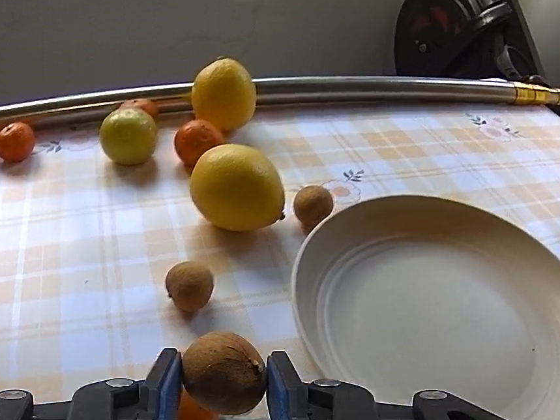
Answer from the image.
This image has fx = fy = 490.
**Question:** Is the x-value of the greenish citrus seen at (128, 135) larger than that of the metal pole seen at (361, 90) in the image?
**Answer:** No.

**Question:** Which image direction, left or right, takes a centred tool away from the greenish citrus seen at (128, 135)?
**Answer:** Right.

